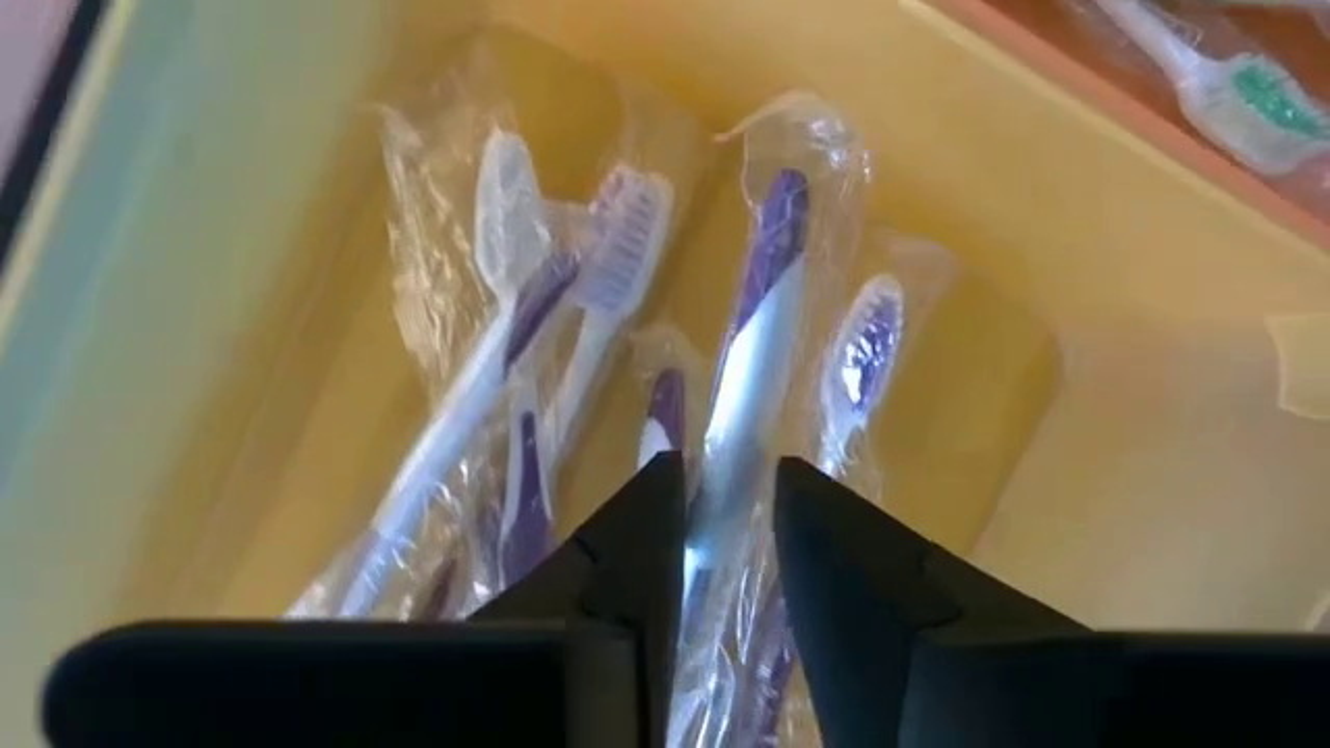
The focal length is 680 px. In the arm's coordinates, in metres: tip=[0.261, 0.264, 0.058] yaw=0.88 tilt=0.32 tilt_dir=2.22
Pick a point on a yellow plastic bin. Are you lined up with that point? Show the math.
Yellow plastic bin: pixel (1106, 445)
Where the gripper would land: (716, 477)
Error right in the image ≈ 0.103 m
Error up in the image ≈ -0.001 m
Image right, in the arm's axes = (cos(yaw), sin(yaw)) = (cos(0.88), sin(0.88)) = (0.637, 0.771)
Image up, in the arm's axes = (-sin(yaw), cos(yaw)) = (-0.771, 0.637)
Move = error right * image right + error up * image up = 0.103 * (0.637, 0.771) + (-0.001) * (-0.771, 0.637) = (0.066, 0.079) m
New position = tip + move = (0.261, 0.264) + (0.066, 0.079) = (0.327, 0.343) m
Length of the move = sqrt(0.066^2 + 0.079^2) = 0.103 m
Lined up (within 0.02 m)? 0.103 >= 0.02, so no
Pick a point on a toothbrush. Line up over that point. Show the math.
Toothbrush: pixel (1249, 107)
Where the gripper would land: (716, 477)
Error right in the image ≈ 0.116 m
Error up in the image ≈ 0.075 m
Image right, in the arm's axes = (cos(yaw), sin(yaw)) = (cos(0.88), sin(0.88)) = (0.637, 0.771)
Image up, in the arm's axes = (-sin(yaw), cos(yaw)) = (-0.771, 0.637)
Move = error right * image right + error up * image up = 0.116 * (0.637, 0.771) + 0.075 * (-0.771, 0.637) = (0.016, 0.137) m
New position = tip + move = (0.261, 0.264) + (0.016, 0.137) = (0.277, 0.401) m
Length of the move = sqrt(0.016^2 + 0.137^2) = 0.138 m
Lined up to begin with (within 0.02 m)? 0.138 >= 0.02, so no
